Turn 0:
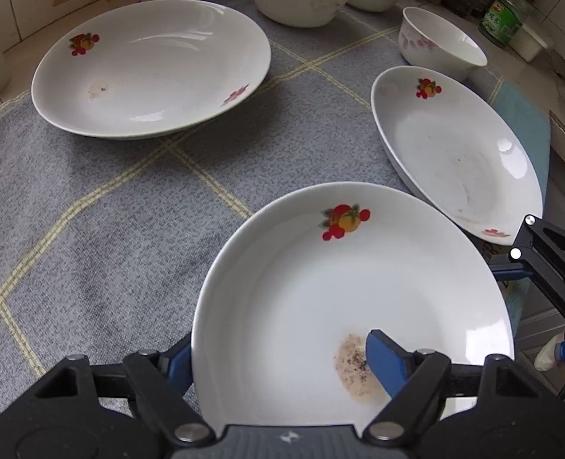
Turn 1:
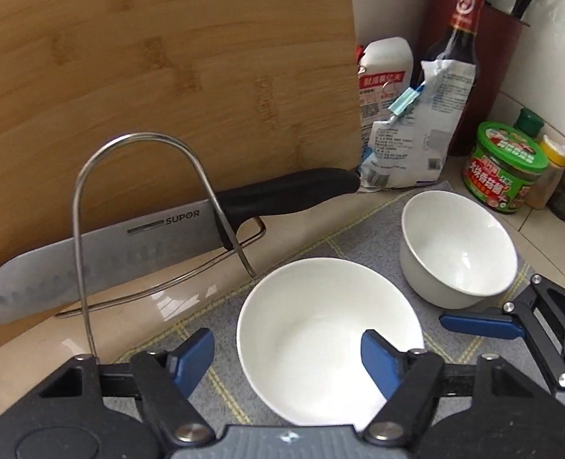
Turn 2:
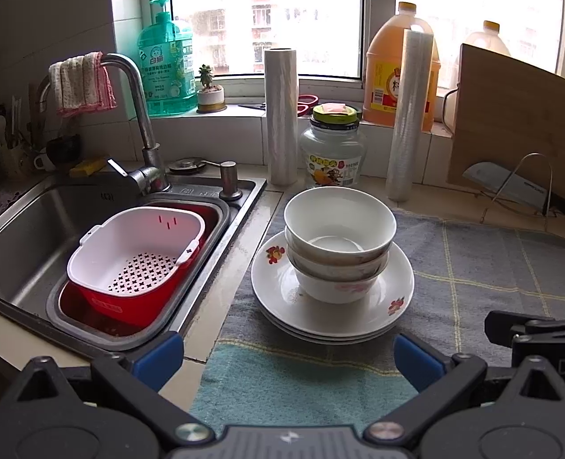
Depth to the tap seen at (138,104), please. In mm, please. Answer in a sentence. Measured from the camera, the tap seen at (138,104) is 528 millimetres away.
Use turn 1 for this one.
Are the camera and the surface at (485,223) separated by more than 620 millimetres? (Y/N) N
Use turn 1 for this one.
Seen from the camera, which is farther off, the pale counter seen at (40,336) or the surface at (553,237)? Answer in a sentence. Looking at the pale counter seen at (40,336) and the surface at (553,237), the one further back is the surface at (553,237).
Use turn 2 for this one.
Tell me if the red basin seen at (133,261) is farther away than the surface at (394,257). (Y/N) Y
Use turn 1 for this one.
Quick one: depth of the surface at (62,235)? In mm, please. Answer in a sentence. Seen from the camera, the surface at (62,235) lies at a depth of 159 millimetres.
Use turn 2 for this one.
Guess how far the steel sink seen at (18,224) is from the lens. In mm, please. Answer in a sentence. The picture puts the steel sink seen at (18,224) at a depth of 625 millimetres.
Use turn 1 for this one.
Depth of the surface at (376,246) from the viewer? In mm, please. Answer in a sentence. In camera coordinates, the surface at (376,246) has a depth of 299 millimetres.
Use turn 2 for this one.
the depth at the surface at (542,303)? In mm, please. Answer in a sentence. The z-distance from the camera to the surface at (542,303) is 356 millimetres.
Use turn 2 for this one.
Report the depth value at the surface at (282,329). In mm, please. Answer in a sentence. The depth of the surface at (282,329) is 314 millimetres.
